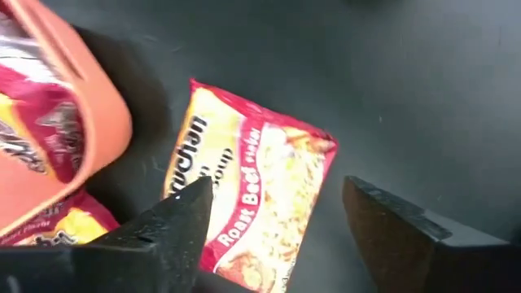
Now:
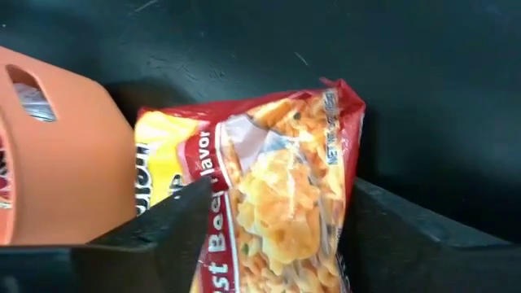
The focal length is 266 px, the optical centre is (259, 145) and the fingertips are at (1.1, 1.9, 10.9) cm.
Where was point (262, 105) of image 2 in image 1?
[291, 127]
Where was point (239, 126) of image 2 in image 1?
[277, 134]
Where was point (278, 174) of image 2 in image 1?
[292, 174]
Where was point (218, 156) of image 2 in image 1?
[259, 147]
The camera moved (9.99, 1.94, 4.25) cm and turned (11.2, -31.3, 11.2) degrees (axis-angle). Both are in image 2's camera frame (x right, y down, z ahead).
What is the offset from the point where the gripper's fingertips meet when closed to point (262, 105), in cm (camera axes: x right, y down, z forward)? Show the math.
Match in image 1: (291, 127)
Lens distortion: small
Without the rotation = (291, 127) rotated by (-11.2, 31.3, -11.2) degrees = (468, 158)
Disparity in x = 468 - 262 = 206 px
Pixels from centre = 468 - 259 = 209 px
Depth = (focal length * move right - pixels from centre * move ahead) / disparity = (266 * 9.99 - 209 * 4.25) / 206 = (2657.34 - 888.25) / 206 = 1769.09 / 206 = 8.6 cm
Right of the camera = (x - centre x) * depth / focal length = (262 - 259) * 8.6 / 266 = 0.1 cm
Down from the camera = (y - centre y) * depth / focal length = (105 - 145) * 8.6 / 266 = -1.3 cm
From the fingertips = (right, down, depth) - fingertips = (0.1, -1.3, 8.6) - (1.1, 1.9, 10.9) = (-1.0, -3.2, -2.3) cm
If I closed now, would that point be between the fingertips? no
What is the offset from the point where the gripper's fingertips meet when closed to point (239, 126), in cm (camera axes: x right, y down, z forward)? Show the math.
Match in image 1: (277, 134)
Lens distortion: small
Without the rotation = (277, 134) rotated by (-11.2, 31.3, -11.2) degrees = (450, 170)
Disparity in x = 450 - 239 = 211 px
Pixels from centre = 450 - 259 = 191 px
Depth = (focal length * move right - pixels from centre * move ahead) / disparity = (266 * 9.99 - 191 * 4.25) / 211 = (2657.34 - 811.75) / 211 = 1845.59 / 211 = 8.7 cm
Right of the camera = (x - centre x) * depth / focal length = (239 - 259) * 8.7 / 266 = -0.7 cm
Down from the camera = (y - centre y) * depth / focal length = (126 - 145) * 8.7 / 266 = -0.6 cm
From the fingertips = (right, down, depth) - fingertips = (-0.7, -0.6, 8.7) - (1.1, 1.9, 10.9) = (-1.8, -2.5, -2.2) cm
If I closed now, would that point be between the fingertips? no
